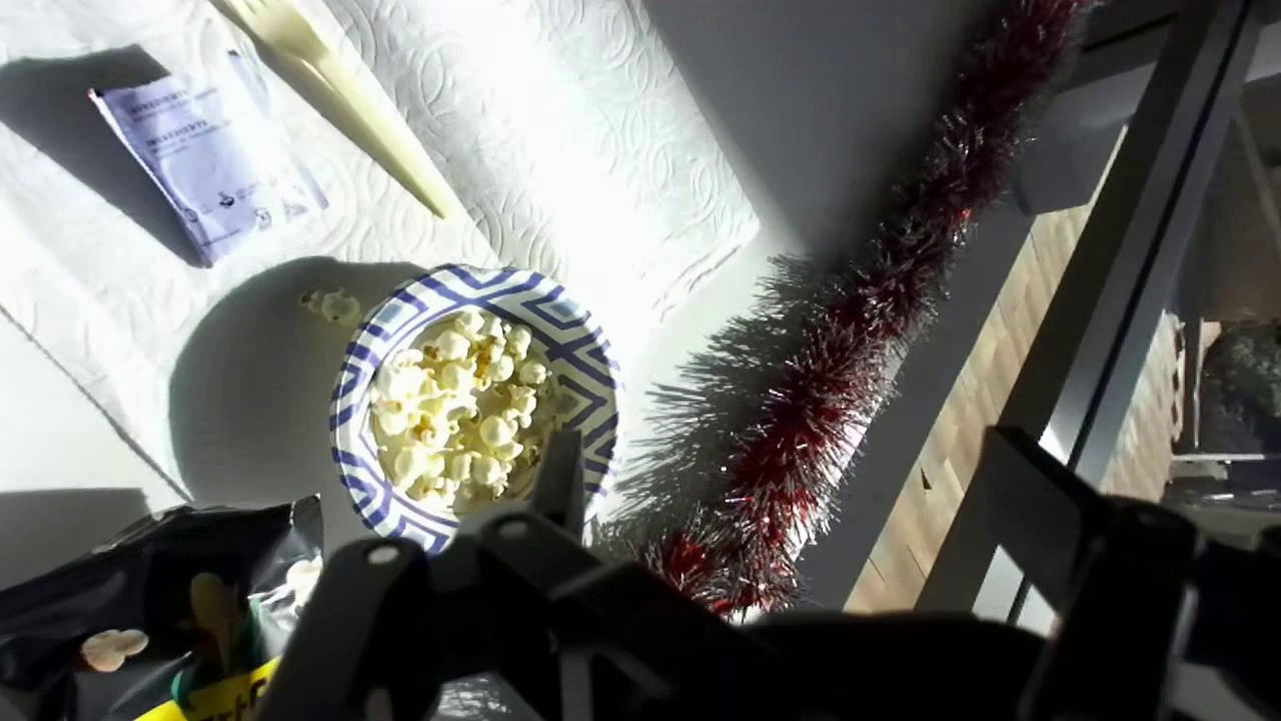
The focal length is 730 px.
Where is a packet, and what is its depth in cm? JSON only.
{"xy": [193, 126], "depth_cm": 29.7}
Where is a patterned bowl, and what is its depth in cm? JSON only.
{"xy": [513, 293], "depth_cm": 35.7}
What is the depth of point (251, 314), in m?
0.320
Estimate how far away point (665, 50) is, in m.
0.457
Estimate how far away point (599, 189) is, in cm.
42.6
